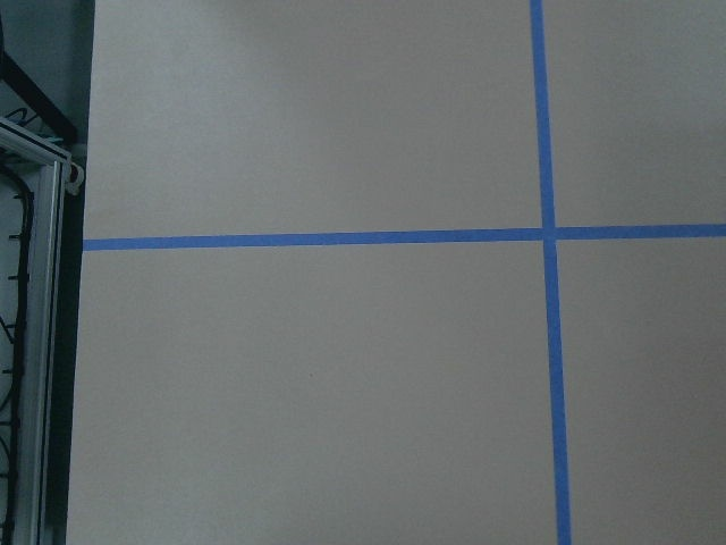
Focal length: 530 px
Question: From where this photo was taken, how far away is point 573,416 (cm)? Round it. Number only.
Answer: 39

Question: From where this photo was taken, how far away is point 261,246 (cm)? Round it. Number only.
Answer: 43

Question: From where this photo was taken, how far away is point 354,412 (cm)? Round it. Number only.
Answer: 41

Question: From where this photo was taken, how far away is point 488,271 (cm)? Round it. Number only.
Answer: 41

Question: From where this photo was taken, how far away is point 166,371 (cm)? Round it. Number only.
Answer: 44

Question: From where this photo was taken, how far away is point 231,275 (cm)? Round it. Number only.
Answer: 44

